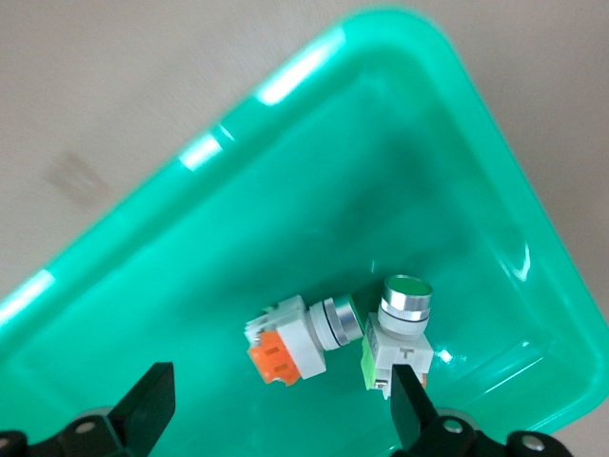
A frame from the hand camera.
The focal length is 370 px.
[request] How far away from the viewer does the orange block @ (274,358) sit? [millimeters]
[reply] 204 mm.
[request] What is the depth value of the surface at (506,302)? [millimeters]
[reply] 230 mm.
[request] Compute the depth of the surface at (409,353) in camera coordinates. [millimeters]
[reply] 196 mm.
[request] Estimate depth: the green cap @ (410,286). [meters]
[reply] 0.207 m.
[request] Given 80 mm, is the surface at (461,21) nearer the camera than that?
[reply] No.
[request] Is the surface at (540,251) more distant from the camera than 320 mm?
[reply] No.
